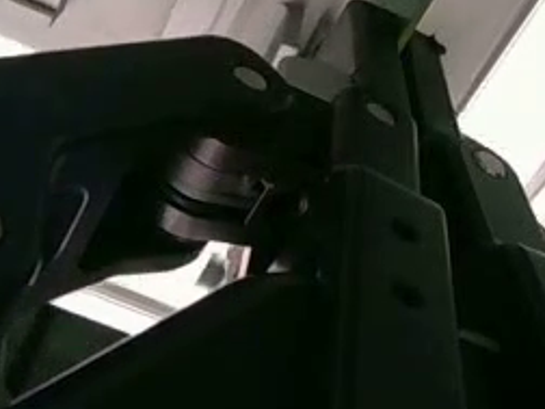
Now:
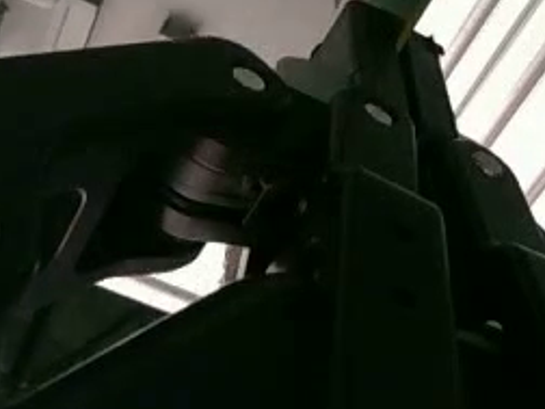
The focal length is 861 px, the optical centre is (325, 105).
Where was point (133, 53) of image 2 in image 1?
on the gripper
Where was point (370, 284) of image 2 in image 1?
on the gripper
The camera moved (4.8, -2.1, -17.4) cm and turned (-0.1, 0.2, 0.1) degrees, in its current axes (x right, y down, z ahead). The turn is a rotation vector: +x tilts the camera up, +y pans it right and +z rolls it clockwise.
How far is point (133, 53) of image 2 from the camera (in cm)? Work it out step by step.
In image 1: it moves with the camera, so can't triangulate
Estimated depth ≈ 11.2 cm
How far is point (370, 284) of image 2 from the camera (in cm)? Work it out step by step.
In image 1: it moves with the camera, so can't triangulate
Estimated depth ≈ 8.5 cm
